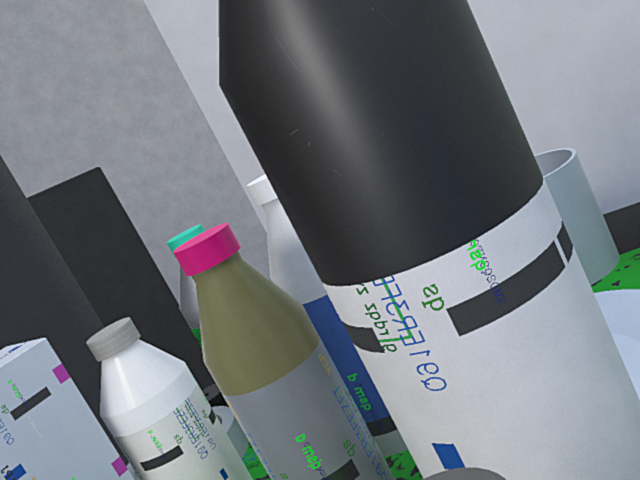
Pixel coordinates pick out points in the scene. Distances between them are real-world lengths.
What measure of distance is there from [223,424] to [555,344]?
1.165ft

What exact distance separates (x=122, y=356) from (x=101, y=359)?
13 mm

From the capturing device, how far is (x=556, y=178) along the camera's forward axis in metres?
0.484

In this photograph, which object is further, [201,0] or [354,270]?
[201,0]

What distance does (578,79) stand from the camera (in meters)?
0.719

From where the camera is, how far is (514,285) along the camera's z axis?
0.211 m

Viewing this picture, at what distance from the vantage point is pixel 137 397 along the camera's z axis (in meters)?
0.406

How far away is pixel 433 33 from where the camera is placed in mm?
199

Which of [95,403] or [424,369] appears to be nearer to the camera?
[424,369]

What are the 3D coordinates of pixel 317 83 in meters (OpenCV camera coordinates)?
(-0.001, -0.045, 0.197)

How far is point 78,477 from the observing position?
15.24 inches

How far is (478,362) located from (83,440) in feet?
0.886

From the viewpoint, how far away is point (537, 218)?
0.217 metres

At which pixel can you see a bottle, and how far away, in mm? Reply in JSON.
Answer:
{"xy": [275, 369], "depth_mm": 314}

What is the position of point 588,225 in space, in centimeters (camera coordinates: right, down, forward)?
(19.6, -1.1, 49.5)

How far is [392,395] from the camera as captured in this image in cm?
23.9

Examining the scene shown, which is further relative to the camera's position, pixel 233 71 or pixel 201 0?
pixel 201 0
